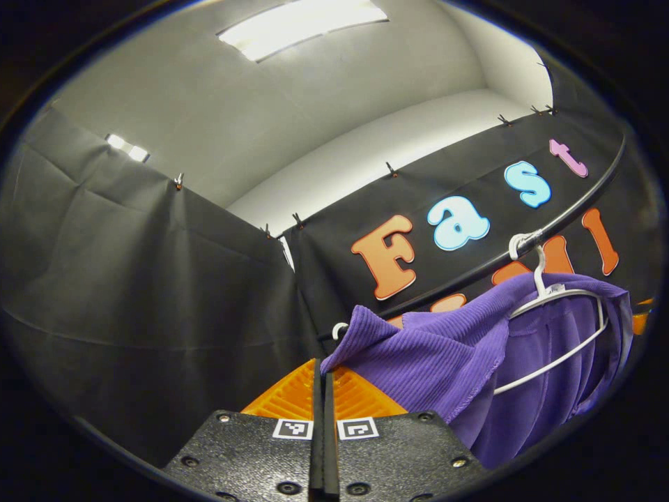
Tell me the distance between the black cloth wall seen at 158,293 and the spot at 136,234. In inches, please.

6.4 in.

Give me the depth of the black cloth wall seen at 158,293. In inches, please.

13.6 in.

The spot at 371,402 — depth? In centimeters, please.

7.8 cm.

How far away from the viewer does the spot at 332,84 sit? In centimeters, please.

130.6 cm.

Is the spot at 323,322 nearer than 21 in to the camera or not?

No.

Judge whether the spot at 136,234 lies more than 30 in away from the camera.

No.

